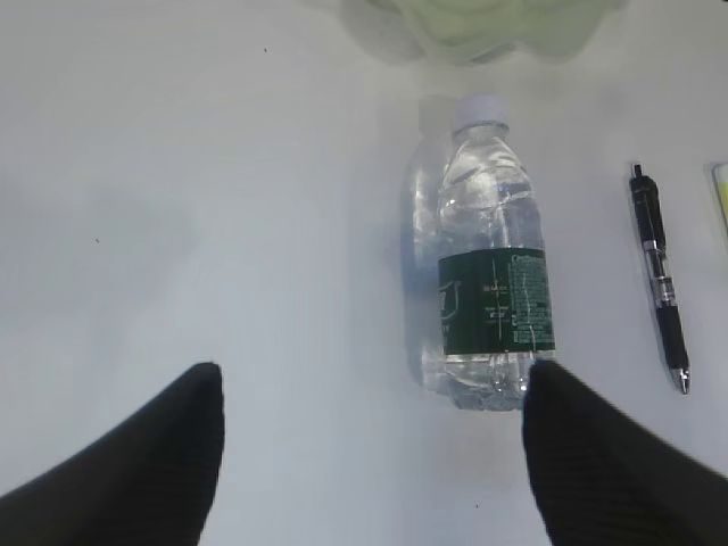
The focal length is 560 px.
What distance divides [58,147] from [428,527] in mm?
306

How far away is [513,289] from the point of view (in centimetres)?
28.8

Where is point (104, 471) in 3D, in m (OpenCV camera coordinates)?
(-0.036, 0.030, 0.078)

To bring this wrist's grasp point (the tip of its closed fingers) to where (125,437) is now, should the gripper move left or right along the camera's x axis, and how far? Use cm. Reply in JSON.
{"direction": "left", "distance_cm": 3.9}

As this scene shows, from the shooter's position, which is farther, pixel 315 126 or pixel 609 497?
pixel 315 126

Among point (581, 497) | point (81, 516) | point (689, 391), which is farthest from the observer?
point (689, 391)

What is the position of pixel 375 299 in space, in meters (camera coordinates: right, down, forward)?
(0.007, 0.028, 0.337)

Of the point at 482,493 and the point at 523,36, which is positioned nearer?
the point at 482,493

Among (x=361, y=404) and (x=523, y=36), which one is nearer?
(x=361, y=404)

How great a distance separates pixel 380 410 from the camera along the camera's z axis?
0.325m

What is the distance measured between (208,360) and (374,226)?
12.5 cm

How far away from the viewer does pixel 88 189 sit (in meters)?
0.329

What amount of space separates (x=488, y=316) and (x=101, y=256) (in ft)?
0.719

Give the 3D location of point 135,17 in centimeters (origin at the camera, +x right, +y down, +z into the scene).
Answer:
(-14.3, -14.8, 35.4)

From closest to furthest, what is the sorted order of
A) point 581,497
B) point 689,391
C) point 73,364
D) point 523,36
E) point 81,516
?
point 81,516 < point 581,497 < point 73,364 < point 689,391 < point 523,36

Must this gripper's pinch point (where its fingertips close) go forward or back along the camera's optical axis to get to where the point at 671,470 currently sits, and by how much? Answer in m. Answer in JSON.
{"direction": "back", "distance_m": 0.042}

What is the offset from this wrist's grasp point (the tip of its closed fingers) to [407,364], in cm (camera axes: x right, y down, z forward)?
(2.4, 3.4, 21.2)

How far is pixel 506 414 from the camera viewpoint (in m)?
0.334

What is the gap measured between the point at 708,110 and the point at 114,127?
392mm

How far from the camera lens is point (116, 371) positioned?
0.312 meters

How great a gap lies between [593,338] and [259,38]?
0.929ft

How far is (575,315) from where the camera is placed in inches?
13.80

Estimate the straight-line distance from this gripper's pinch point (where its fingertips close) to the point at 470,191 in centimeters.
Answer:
20.4

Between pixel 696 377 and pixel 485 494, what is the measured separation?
15.4 cm

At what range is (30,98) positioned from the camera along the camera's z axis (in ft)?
1.102

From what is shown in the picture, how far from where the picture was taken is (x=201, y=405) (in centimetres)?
10.5

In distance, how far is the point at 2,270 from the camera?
12.42 inches
